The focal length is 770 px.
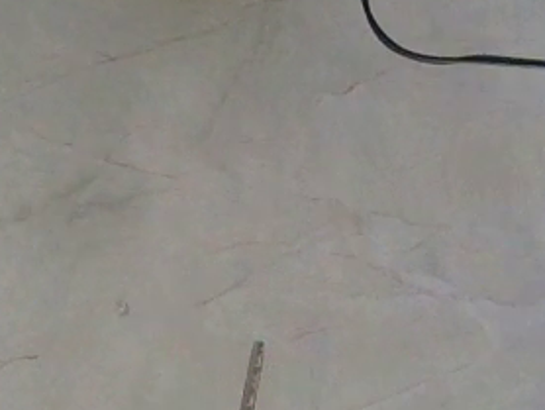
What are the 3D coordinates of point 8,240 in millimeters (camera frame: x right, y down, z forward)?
(-88, 12, 251)

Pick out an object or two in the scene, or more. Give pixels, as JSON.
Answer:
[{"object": "key", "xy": [247, 405]}]

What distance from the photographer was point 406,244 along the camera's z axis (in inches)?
14.83

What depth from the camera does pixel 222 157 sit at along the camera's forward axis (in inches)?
12.39

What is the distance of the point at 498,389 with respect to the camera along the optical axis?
0.402m

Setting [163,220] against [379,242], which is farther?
[379,242]

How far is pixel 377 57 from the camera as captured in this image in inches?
15.21

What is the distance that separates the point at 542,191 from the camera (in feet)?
1.503

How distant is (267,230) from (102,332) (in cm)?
8.7

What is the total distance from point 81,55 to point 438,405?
23.1 centimetres

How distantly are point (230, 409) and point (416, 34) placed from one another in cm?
22.1

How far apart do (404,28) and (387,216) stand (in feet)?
0.334

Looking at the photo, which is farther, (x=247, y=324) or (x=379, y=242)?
(x=379, y=242)

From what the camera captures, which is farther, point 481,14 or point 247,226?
point 481,14

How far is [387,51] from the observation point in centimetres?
39.2

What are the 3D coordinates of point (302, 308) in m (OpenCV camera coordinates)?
(0.012, 0.044, 0.328)

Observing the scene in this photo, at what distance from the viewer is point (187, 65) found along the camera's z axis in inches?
12.25

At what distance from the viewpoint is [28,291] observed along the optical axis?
0.253 meters
